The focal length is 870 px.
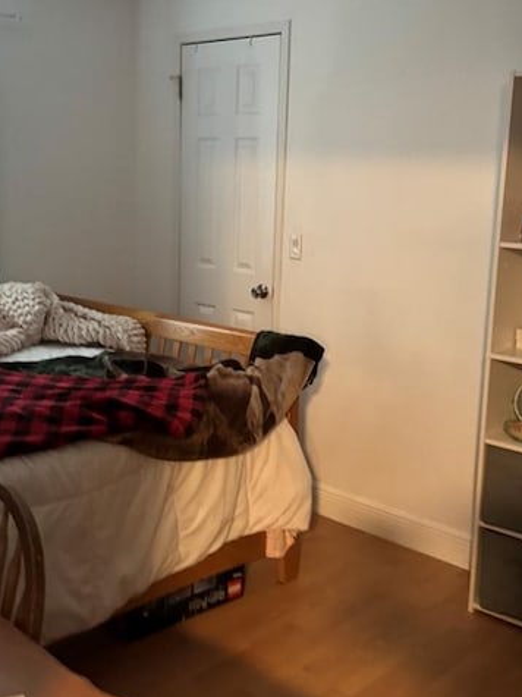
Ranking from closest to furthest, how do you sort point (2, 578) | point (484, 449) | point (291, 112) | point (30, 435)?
point (2, 578), point (30, 435), point (484, 449), point (291, 112)

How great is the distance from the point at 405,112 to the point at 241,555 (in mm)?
1768

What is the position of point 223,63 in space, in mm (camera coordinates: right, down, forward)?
(-172, -1307, 3946)

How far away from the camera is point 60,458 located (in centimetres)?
241

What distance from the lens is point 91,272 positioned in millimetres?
4385

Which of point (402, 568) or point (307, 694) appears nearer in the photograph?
point (307, 694)

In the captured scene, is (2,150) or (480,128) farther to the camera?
(2,150)

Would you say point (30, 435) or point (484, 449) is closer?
point (30, 435)

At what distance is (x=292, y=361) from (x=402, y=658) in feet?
3.30

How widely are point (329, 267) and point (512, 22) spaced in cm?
119

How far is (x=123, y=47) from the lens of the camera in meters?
4.32

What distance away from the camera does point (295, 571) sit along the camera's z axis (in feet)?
10.7

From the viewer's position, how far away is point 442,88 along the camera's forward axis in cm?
323

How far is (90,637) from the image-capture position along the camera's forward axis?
278cm

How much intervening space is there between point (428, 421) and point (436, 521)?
0.40m

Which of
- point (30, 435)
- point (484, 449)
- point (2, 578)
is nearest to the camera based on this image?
point (2, 578)

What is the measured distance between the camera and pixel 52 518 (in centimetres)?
234

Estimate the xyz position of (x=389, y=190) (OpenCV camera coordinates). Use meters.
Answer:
(0.50, -0.63, 3.43)

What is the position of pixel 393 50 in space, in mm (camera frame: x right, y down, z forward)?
(513, -1155, 3350)

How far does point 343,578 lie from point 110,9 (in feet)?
9.49

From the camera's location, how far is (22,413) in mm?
2491

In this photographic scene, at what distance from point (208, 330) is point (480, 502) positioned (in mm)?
1155

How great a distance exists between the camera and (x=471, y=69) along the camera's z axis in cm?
314
